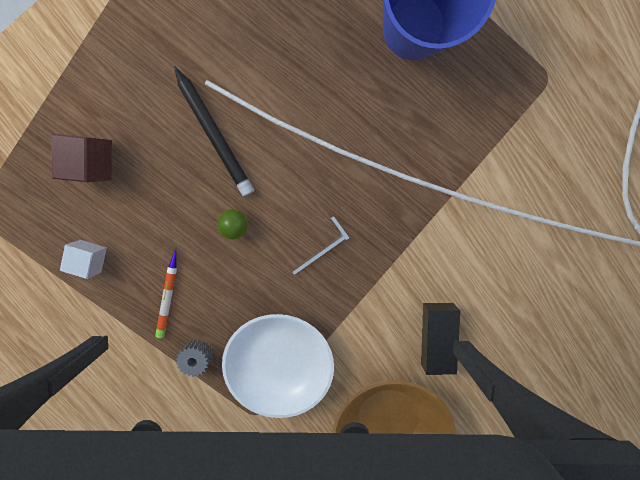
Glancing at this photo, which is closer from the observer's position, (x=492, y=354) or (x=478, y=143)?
(x=478, y=143)

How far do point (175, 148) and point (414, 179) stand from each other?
8.69 inches

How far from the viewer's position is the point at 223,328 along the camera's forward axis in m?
0.405

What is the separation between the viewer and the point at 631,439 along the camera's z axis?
16.75 inches

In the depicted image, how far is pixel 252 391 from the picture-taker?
0.404 m

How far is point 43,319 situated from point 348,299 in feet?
0.999

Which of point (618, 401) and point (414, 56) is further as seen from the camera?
point (618, 401)

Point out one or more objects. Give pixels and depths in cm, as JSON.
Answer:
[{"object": "ball", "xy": [232, 224], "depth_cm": 35.8}, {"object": "cup", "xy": [431, 24], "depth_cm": 34.8}, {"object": "pen", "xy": [167, 296], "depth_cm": 39.1}, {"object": "bowl", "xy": [278, 366], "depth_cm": 40.8}, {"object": "hex key", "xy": [326, 248], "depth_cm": 38.4}, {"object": "gear", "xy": [194, 358], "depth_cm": 39.1}]

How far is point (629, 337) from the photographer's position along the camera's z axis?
1.327 ft

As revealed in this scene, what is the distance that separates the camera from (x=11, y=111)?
0.369 m

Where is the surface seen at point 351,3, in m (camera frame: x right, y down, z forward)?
(0.027, -0.203, 0.349)

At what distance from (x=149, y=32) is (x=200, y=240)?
18.8 cm

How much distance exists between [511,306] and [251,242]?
261 millimetres

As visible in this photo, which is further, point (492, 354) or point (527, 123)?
point (492, 354)

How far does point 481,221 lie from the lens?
1.260 feet

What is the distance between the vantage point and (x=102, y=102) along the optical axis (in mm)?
366

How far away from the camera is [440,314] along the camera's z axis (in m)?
0.379

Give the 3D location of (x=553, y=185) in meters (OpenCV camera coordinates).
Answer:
(0.216, -0.051, 0.377)
